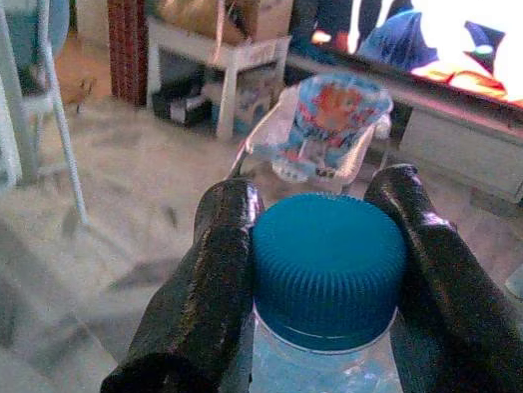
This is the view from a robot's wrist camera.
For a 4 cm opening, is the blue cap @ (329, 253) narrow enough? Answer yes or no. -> yes
